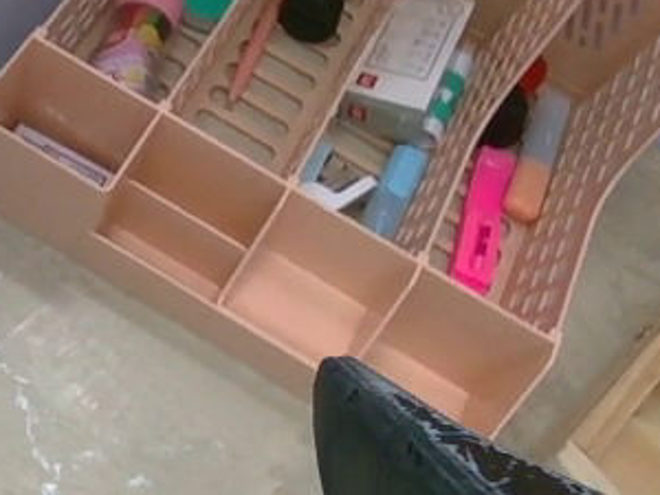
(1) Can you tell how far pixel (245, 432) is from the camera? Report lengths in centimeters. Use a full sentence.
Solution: The distance from the camera to pixel (245, 432) is 53.7 centimeters.
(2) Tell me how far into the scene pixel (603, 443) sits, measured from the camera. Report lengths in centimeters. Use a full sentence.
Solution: The distance from the camera to pixel (603, 443) is 56.4 centimeters.
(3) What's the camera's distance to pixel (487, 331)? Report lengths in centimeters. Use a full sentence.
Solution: The z-distance from the camera to pixel (487, 331) is 54.0 centimeters.
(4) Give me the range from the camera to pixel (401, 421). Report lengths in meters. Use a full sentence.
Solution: The depth of pixel (401, 421) is 0.116 meters.
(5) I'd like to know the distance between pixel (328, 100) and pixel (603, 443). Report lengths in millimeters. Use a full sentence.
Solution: Going straight from pixel (328, 100) to pixel (603, 443) covers 247 millimeters.
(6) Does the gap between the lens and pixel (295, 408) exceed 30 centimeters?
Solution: Yes.
